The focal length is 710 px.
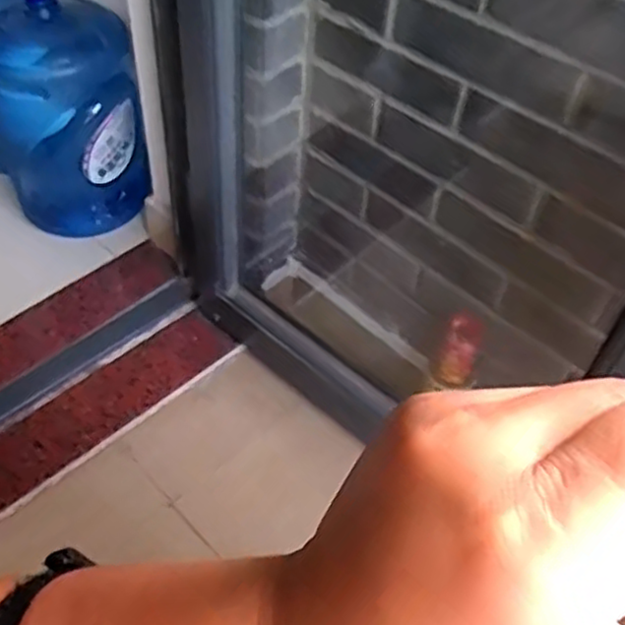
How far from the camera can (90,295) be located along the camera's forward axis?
131.4cm

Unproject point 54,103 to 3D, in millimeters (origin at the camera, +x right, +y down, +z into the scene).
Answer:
(-454, -366, 1222)

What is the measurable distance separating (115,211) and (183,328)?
30.1 centimetres

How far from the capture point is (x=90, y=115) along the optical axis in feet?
3.944

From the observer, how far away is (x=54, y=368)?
3.932 ft

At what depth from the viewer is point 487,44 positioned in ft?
4.054

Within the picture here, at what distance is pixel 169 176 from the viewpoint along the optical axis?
121.7 cm

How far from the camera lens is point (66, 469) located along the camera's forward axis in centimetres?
108.6

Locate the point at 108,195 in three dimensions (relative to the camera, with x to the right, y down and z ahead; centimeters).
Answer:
(-39.8, -22.7, 135.7)

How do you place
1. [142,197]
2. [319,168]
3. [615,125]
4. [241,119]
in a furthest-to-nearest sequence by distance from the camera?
1. [142,197]
2. [319,168]
3. [241,119]
4. [615,125]

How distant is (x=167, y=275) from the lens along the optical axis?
4.418ft

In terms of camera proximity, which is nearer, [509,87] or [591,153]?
[591,153]

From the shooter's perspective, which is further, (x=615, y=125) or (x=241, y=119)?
(x=241, y=119)

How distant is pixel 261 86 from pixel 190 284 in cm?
48.3

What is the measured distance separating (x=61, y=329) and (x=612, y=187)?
0.907 metres

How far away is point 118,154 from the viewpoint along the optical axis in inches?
51.15

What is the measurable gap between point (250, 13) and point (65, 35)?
482mm

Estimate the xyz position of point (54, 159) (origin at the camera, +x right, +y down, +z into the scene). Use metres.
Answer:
(-0.480, -0.283, 1.287)

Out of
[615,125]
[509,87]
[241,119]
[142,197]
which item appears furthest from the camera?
[142,197]

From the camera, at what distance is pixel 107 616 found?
0.685ft

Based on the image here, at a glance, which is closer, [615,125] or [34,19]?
[615,125]

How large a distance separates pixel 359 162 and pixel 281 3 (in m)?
0.262

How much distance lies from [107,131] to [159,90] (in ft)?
0.729
